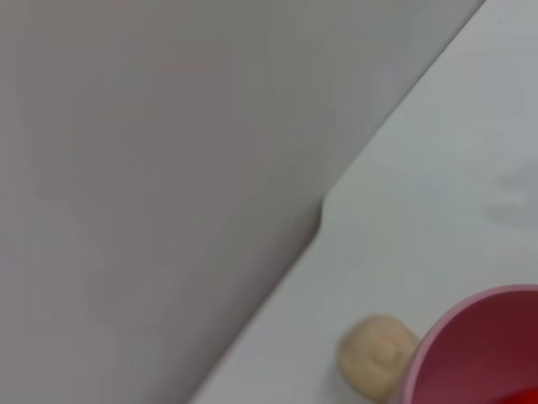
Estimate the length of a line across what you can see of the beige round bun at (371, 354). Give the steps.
Real size ≈ 5.7 cm
Endpoints: (352, 388), (394, 317)
Size in the image = √((394 - 352)² + (388 - 317)²) = 82 px
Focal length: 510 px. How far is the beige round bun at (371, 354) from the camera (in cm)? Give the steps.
Distance = focal length × real size / size in the image = 510 × 5.7 / 82 = 35.5 cm
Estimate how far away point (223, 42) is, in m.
0.372
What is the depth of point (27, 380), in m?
0.342
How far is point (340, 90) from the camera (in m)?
0.488
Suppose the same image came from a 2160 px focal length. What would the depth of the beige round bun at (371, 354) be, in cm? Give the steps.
Distance = focal length × real size / size in the image = 2160 × 5.7 / 82 = 150.1 cm
